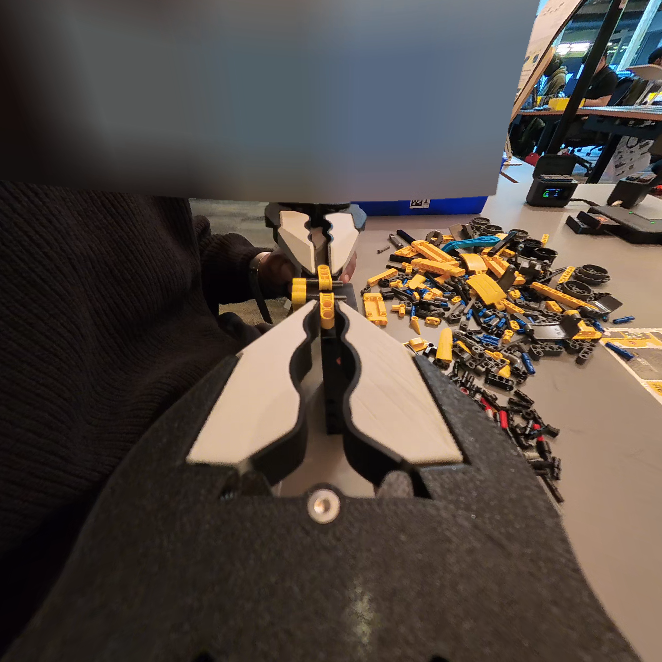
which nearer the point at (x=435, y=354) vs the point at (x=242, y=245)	point at (x=435, y=354)
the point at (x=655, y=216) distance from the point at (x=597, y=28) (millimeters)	6555
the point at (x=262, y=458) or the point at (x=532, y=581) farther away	point at (x=262, y=458)
